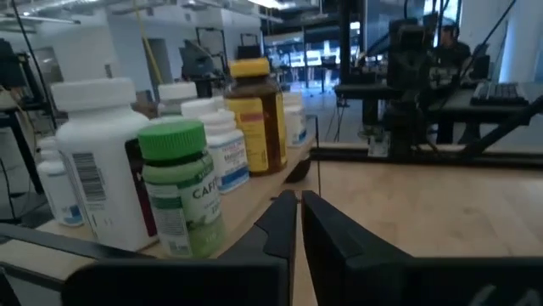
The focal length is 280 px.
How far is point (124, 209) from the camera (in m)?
0.20
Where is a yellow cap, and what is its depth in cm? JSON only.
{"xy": [253, 67], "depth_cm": 30.7}
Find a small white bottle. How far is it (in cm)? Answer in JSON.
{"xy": [52, 170], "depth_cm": 23.4}
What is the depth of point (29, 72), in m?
2.39
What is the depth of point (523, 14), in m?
3.79
